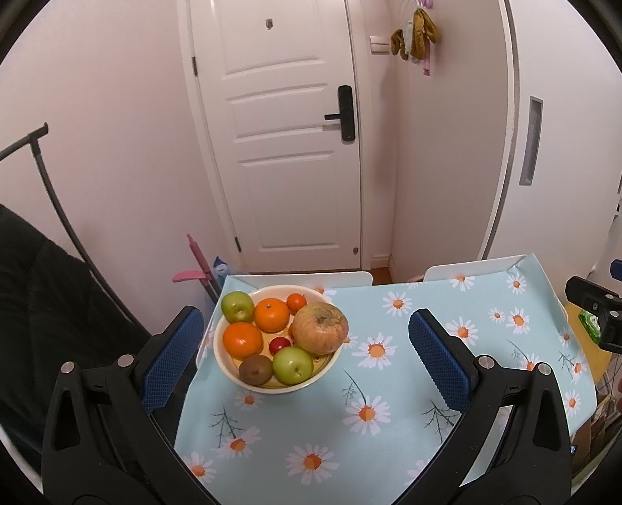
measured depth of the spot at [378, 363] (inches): 13
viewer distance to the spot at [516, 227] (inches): 17
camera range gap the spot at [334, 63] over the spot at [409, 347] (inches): 20
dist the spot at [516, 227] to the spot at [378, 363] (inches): 18
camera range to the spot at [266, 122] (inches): 41
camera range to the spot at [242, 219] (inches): 54
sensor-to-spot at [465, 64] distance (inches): 14
